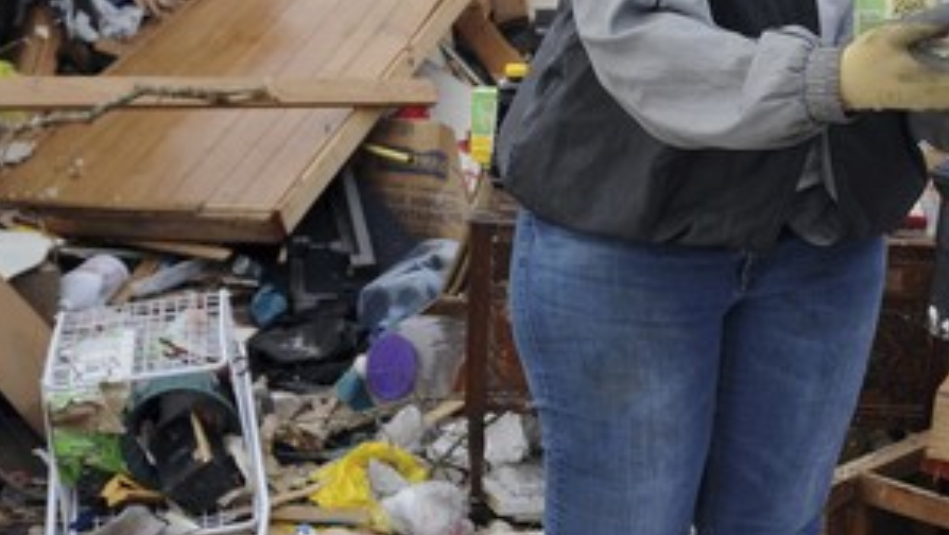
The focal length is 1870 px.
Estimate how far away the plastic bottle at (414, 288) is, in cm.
562.5
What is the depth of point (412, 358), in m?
5.230
